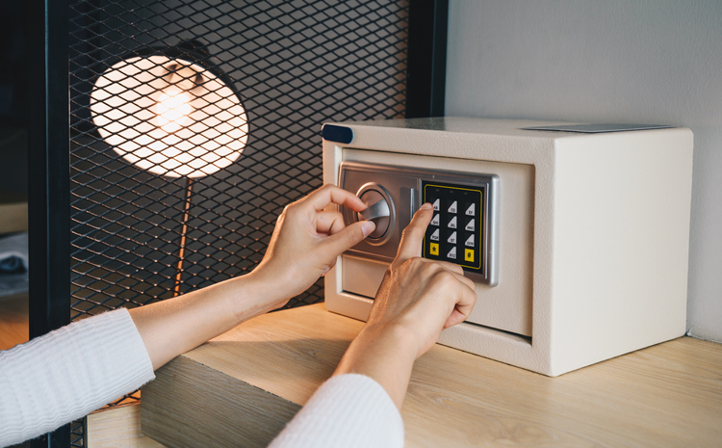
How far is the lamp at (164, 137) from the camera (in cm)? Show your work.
Edges: (91, 92), (180, 284)
Actual size ≈ 30.4 cm
Size in the image = sqrt((180 - 91)^2 + (284 - 92)^2) = 212 px
Focal length ≈ 580 px
Distance from the camera = focal length * actual size / size in the image = 580 * 30.4 / 212 = 83.2 cm
